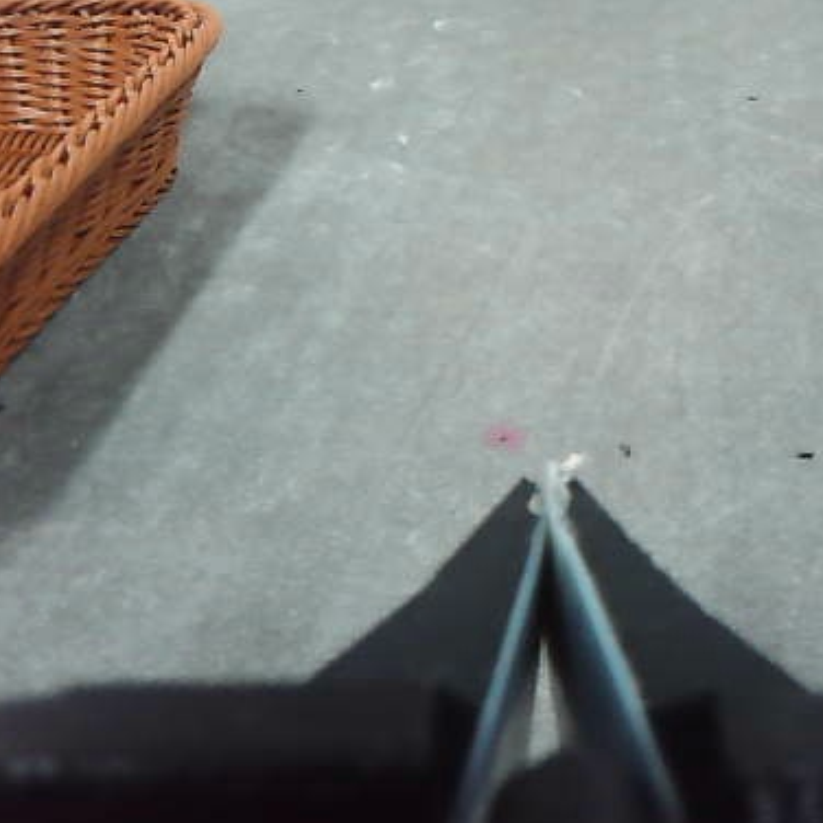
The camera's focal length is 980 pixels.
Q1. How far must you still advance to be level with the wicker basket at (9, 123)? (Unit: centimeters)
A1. 32.0

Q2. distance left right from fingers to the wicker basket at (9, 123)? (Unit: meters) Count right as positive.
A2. -0.240

